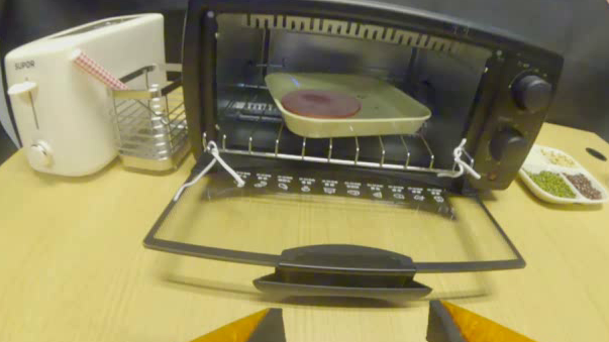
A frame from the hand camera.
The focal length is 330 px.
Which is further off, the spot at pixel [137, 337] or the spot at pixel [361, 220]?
spot at pixel [361, 220]
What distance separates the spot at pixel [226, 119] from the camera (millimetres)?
360
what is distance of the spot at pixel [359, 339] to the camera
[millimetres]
198
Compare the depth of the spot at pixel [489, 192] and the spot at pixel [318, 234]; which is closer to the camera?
spot at pixel [318, 234]
